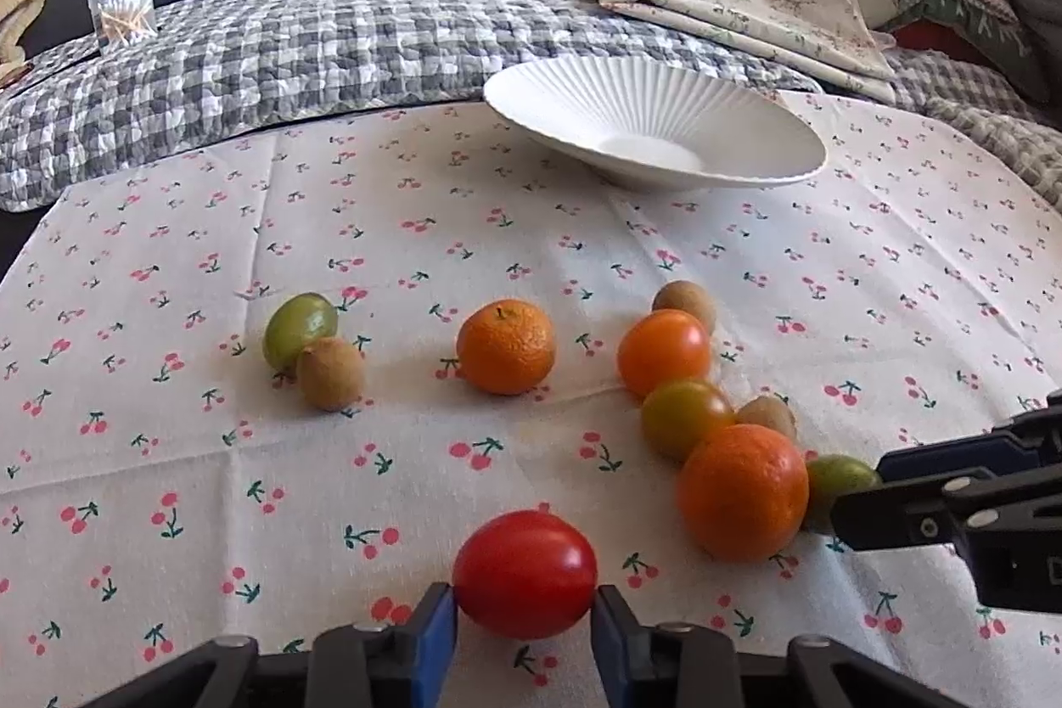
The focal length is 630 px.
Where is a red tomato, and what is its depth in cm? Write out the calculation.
Position in the image: (525, 573)
Endpoints: (468, 539), (585, 613)
Size in the image = sqrt((585 - 468)**2 + (613 - 539)**2) = 138 px
Actual size ~ 3.3 cm
Depth = focal length * actual size / size in the image = 630 * 3.3 / 138 = 15.1 cm
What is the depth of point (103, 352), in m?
0.247
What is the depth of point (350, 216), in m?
0.322
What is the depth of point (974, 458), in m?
0.155
